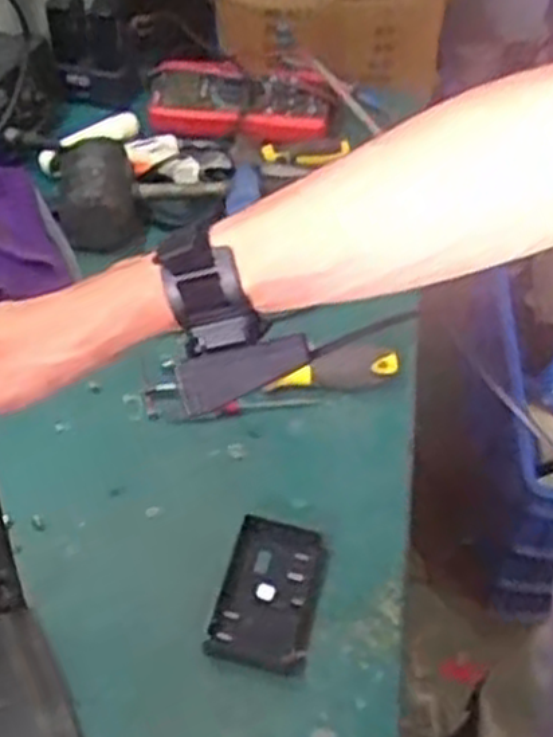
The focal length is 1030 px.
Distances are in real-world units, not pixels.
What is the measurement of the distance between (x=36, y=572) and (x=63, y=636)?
64 mm

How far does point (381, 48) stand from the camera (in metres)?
1.66

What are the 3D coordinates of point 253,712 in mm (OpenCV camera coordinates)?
(-15, 224, 664)

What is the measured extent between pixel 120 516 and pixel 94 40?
52.4 centimetres

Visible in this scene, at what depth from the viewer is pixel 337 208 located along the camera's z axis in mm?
495

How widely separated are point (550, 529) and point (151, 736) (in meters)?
0.83

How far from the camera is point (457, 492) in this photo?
5.302 feet

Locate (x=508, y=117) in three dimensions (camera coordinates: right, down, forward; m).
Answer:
(0.103, -0.111, 0.467)

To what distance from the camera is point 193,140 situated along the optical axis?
3.344 ft

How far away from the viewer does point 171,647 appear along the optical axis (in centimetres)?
68.4

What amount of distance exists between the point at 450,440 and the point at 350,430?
812 millimetres

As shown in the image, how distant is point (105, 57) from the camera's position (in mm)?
1055

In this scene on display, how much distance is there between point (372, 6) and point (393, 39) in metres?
0.06

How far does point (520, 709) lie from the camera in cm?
72.7

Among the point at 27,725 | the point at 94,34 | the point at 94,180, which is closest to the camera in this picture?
the point at 27,725

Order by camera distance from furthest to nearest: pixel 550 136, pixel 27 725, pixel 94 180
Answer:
pixel 94 180 > pixel 27 725 > pixel 550 136

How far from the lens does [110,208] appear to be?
91.4 centimetres

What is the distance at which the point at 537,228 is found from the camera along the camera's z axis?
48.2 cm

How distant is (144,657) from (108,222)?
1.323 feet

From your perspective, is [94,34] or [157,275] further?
[94,34]

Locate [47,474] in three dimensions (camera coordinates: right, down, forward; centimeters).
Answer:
(-17.8, 8.2, 79.2)

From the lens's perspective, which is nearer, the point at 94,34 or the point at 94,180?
the point at 94,180
